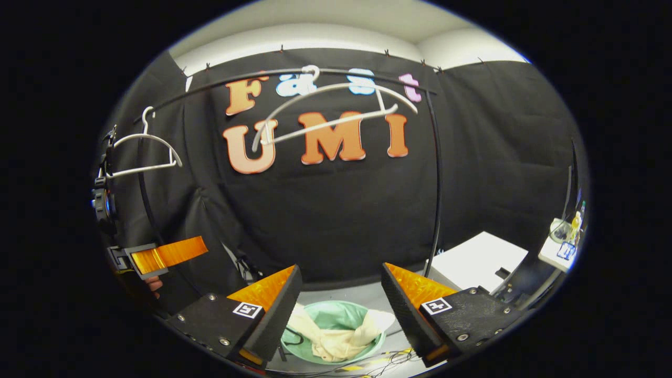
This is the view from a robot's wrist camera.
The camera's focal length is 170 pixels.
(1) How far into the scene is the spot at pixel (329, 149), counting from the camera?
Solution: Somewhere near 880 mm.
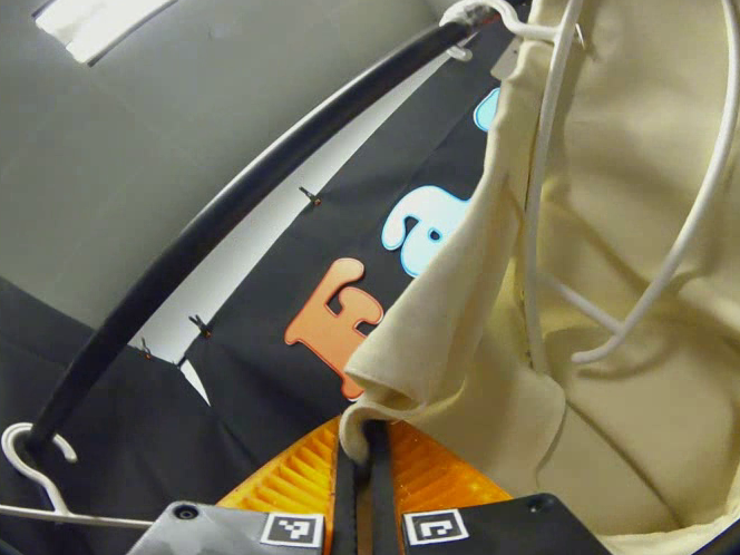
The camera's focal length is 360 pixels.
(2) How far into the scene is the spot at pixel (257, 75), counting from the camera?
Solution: Somewhere near 1479 mm.
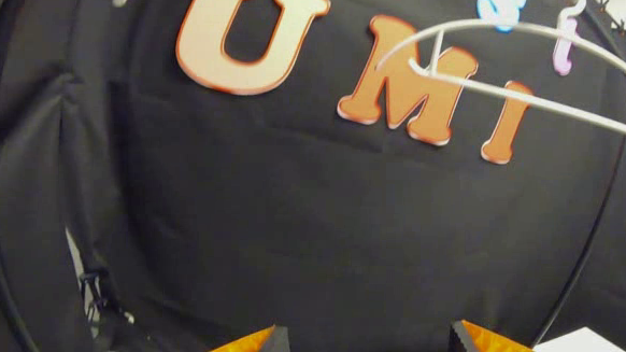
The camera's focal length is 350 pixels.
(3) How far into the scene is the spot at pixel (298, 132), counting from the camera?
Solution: Somewhere near 821 mm.
